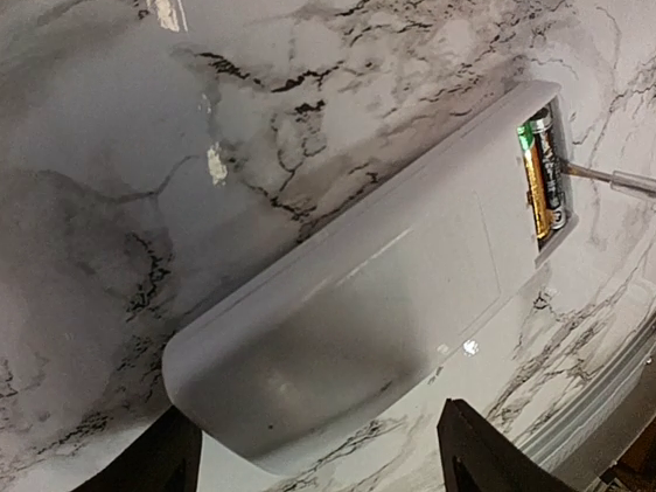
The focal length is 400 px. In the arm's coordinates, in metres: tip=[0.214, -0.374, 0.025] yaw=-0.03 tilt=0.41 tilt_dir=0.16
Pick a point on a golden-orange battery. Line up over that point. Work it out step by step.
Golden-orange battery: at (537, 196)
Spot straight below the gripper: (319, 424)
Error right in the image ≈ 0.071 m
Error up in the image ≈ 0.051 m
Image right, in the arm's axes = (cos(yaw), sin(yaw)) = (cos(-0.03), sin(-0.03)) = (1.000, -0.030)
Image up, in the arm's axes = (-sin(yaw), cos(yaw)) = (0.030, 1.000)
Move = error right · image right + error up · image up = 0.071 · (1.000, -0.030) + 0.051 · (0.030, 1.000) = (0.073, 0.049) m
Goal = tip + move = (0.214, -0.374) + (0.073, 0.049) = (0.287, -0.325) m
Distance to move = √(0.073² + 0.049²) = 0.088 m
Already lined up (within 0.02 m)? 0.088 ≥ 0.02, so no
